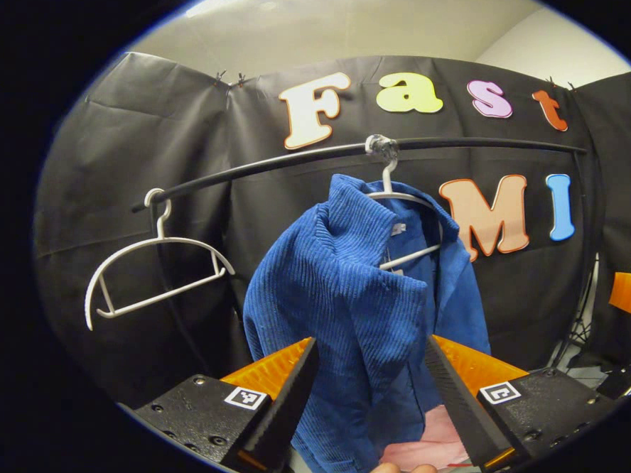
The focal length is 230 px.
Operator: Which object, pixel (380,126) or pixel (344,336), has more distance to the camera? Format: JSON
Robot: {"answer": "pixel (380,126)"}
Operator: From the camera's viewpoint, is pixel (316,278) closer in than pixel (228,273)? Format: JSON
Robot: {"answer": true}
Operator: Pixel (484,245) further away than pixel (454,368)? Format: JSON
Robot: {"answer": true}
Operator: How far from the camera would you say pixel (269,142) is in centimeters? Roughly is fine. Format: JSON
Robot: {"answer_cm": 74}
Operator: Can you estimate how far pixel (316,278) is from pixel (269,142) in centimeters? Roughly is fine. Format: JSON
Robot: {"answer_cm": 72}
